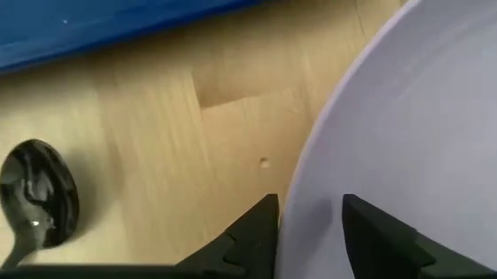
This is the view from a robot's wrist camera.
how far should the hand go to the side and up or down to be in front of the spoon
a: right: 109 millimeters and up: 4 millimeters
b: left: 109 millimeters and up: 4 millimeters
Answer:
b: left: 109 millimeters and up: 4 millimeters
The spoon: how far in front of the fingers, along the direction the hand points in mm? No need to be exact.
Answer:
8 millimeters
